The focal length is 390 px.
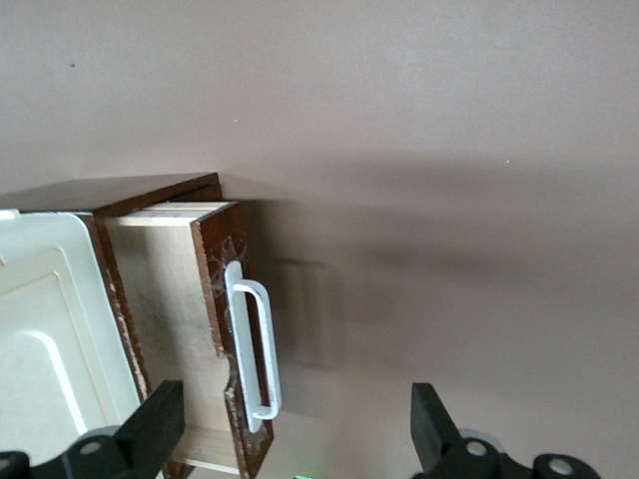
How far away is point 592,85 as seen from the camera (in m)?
0.38

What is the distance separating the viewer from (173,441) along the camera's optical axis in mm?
136

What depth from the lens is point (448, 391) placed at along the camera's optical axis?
1.793 feet

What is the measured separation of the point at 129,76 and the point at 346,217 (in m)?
0.35

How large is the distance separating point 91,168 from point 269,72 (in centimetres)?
33.4

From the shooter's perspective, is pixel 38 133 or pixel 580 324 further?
pixel 38 133

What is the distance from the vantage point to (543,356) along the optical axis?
0.49 meters

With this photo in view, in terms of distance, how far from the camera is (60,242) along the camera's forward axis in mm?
328

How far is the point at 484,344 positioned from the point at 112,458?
0.49 m

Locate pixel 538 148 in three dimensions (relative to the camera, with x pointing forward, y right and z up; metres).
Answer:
(0.407, 0.228, 0.103)

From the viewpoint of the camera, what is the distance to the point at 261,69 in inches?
18.27

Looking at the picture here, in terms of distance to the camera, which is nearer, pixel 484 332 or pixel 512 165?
pixel 512 165

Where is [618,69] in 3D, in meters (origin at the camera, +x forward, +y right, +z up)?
(0.365, 0.279, 0.166)

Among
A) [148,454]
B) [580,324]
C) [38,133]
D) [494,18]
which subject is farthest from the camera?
[38,133]

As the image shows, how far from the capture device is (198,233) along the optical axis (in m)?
0.34

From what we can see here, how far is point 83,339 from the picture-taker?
349 millimetres

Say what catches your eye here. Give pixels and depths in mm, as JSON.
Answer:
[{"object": "white bar handle", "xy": [255, 349], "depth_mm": 425}]

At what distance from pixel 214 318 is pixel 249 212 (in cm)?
20.5
